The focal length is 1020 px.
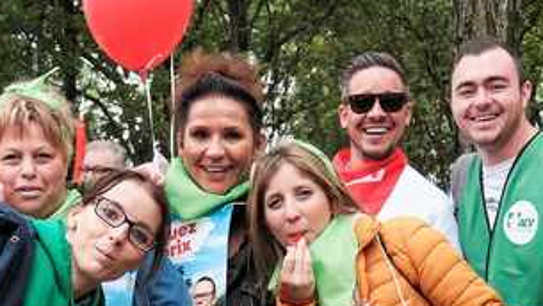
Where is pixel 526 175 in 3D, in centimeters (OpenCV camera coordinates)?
(95, 9, 392)

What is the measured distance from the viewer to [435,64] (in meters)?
16.8

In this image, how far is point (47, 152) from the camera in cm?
320

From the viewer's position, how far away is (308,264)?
9.87 ft

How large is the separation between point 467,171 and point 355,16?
12.5m

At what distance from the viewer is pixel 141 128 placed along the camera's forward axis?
16.7 meters

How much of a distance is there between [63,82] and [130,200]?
41.9 feet

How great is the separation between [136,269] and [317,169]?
2.27 ft

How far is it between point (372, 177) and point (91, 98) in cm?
1297

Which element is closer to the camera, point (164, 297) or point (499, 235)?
point (164, 297)

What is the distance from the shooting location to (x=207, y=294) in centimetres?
336

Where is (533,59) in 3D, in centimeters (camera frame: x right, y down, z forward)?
(446, -159, 1799)

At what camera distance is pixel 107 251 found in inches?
105

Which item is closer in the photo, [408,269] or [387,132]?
[408,269]

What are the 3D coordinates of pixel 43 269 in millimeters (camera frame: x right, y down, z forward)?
(-589, 302, 2593)

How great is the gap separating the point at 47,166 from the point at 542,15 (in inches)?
605

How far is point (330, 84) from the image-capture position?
60.4 ft

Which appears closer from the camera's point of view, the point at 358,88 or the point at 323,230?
the point at 323,230

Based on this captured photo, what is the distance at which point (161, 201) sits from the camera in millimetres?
2859

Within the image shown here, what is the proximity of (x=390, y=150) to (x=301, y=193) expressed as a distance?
85cm

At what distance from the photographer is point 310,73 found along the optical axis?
1940 cm
